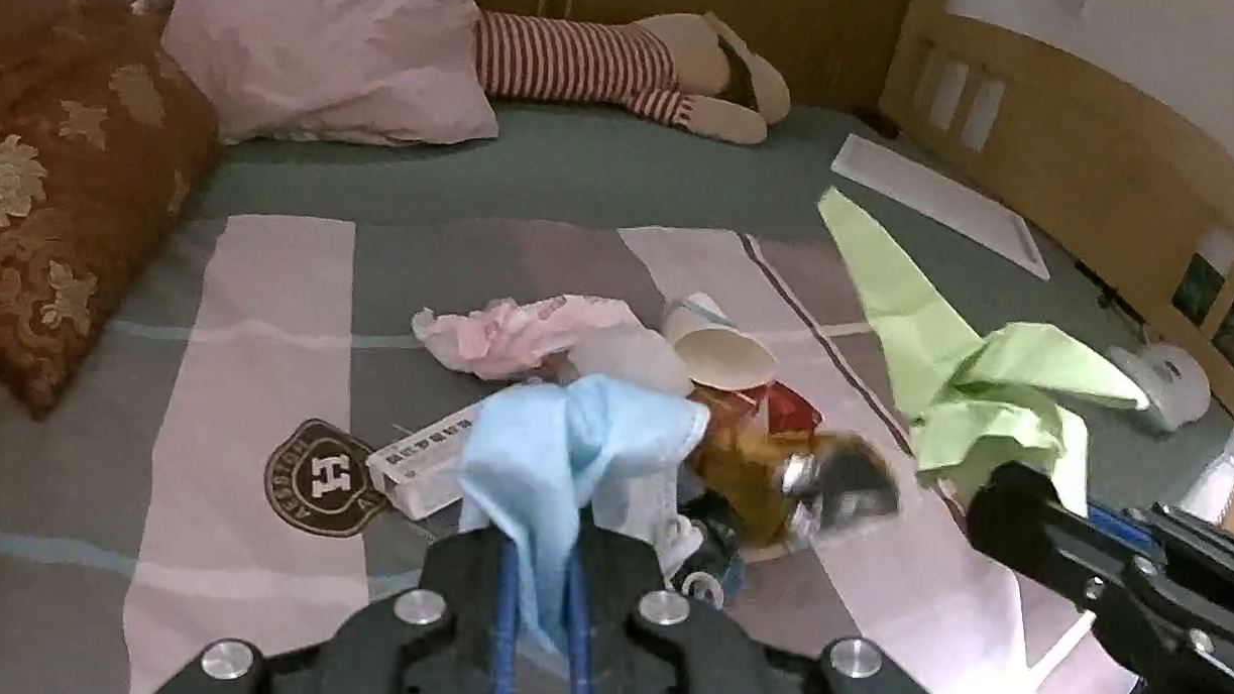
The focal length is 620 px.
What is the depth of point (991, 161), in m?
1.234
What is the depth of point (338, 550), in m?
0.305
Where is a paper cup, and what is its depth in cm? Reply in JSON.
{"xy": [726, 361], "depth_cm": 42.8}
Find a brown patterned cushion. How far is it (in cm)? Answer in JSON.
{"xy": [20, 142], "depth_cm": 30.8}
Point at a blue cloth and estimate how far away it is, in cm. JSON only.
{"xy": [542, 448], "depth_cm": 9.9}
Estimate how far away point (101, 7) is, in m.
0.419
